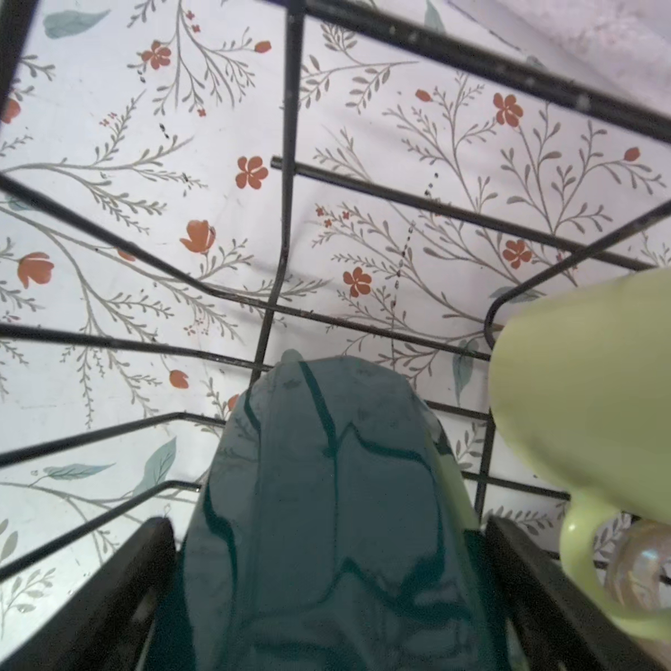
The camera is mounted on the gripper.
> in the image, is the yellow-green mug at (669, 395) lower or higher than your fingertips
higher
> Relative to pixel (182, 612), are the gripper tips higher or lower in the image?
higher
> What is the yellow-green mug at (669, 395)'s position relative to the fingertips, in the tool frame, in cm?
8.8 cm to the right, then 3.0 cm up, then 1.6 cm forward
